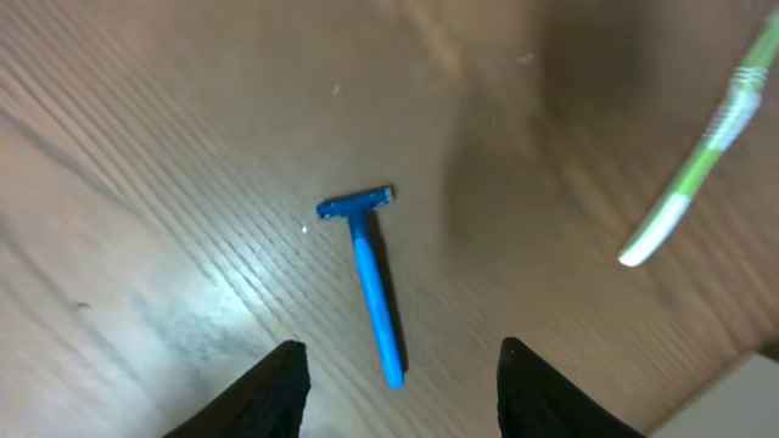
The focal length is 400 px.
Counting the blue razor @ (353, 207) and the green toothbrush @ (739, 105), how many lie further right in the image than the green toothbrush @ (739, 105): one or none?
Answer:
none
If you removed whichever of the green toothbrush @ (739, 105) or the blue razor @ (353, 207) is further right in the image, which would remain?
Answer:
the blue razor
